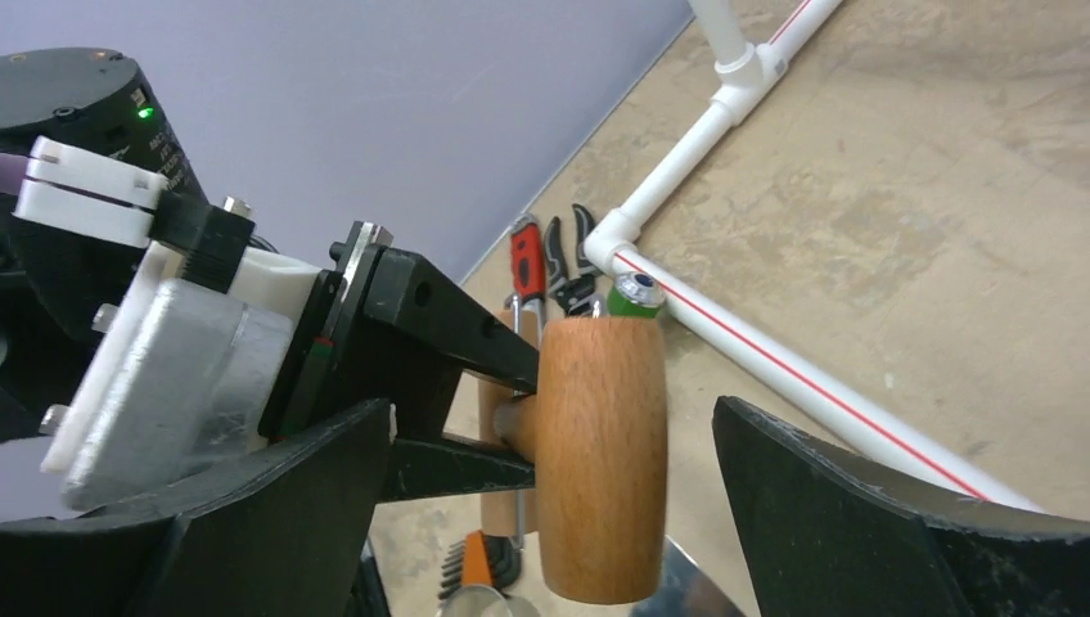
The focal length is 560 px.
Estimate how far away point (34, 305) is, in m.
0.184
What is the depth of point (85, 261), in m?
0.158
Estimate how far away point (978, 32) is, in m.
0.389
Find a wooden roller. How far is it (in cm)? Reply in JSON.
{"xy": [584, 429], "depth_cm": 11.6}
